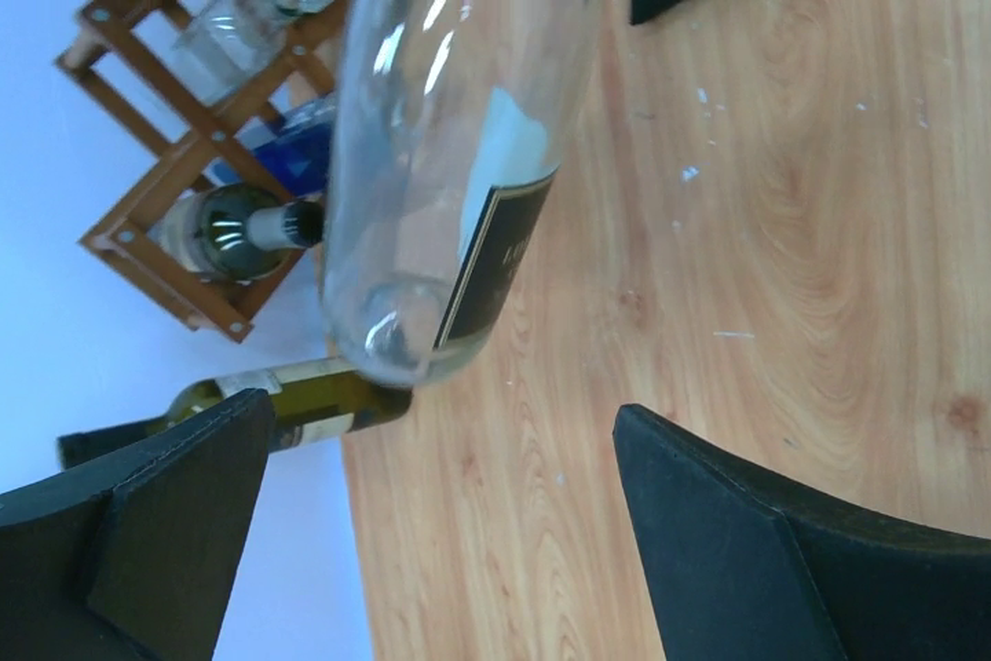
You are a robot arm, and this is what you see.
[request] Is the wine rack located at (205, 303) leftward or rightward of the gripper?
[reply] Left.
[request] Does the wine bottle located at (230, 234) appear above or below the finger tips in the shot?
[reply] Above.
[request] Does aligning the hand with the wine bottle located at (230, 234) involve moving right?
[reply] No.
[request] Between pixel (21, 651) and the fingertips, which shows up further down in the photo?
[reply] Pixel (21, 651).
